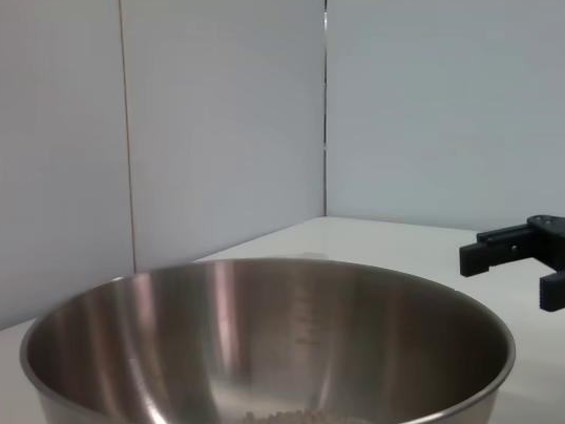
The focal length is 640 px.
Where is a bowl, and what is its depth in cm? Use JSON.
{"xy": [215, 343], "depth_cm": 39.9}
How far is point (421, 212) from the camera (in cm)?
88.3
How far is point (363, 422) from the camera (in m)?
0.364
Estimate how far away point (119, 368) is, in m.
0.358
